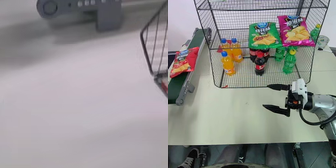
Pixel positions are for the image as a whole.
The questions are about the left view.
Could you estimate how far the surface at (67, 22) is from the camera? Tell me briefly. 22.9 inches.
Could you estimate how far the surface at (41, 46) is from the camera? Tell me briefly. 20.2 inches.
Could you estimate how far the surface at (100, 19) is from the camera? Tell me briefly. 20.7 inches.
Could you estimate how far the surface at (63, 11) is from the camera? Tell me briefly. 19.6 inches.
